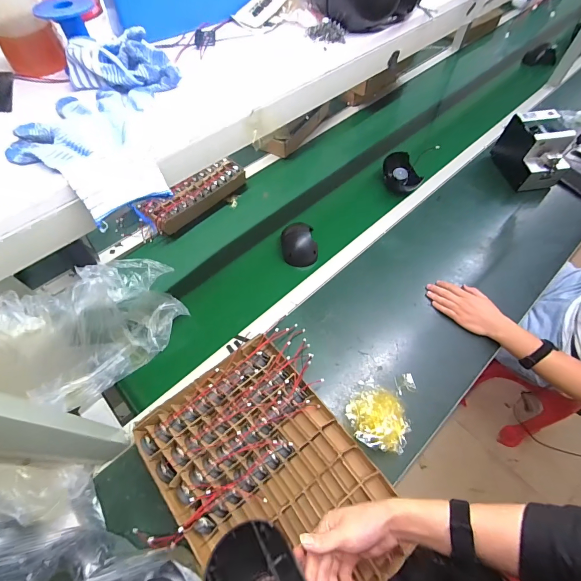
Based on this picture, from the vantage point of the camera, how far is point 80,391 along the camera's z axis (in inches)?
27.49

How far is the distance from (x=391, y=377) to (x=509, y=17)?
215.5 centimetres

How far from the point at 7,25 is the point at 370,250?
0.748 metres

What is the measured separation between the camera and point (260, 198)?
1.036m

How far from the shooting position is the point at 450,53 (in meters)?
1.475

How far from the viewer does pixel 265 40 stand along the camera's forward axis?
444 mm

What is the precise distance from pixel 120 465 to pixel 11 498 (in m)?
0.183

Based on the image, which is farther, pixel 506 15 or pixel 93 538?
pixel 506 15

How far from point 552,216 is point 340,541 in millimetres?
1067

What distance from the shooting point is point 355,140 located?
1.332 metres

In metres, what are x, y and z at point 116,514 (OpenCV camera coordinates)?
(-0.315, 0.407, 0.586)

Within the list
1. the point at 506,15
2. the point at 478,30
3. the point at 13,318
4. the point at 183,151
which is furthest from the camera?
the point at 506,15

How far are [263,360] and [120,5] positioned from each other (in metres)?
0.596

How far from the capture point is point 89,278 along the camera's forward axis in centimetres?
76.7

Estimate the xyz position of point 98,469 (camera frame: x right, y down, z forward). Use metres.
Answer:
(-0.373, 0.347, 0.627)

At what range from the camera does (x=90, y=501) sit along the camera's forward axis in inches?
22.73

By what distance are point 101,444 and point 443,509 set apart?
54.7 centimetres

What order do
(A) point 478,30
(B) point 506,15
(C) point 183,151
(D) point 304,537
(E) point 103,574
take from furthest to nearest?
1. (B) point 506,15
2. (A) point 478,30
3. (E) point 103,574
4. (D) point 304,537
5. (C) point 183,151

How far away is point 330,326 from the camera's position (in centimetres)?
78.0

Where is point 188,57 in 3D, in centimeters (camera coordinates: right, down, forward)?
(-13.2, -29.9, 41.4)

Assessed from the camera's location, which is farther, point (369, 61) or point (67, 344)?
point (67, 344)

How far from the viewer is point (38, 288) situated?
83.6cm

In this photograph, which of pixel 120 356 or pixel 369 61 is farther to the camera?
pixel 120 356
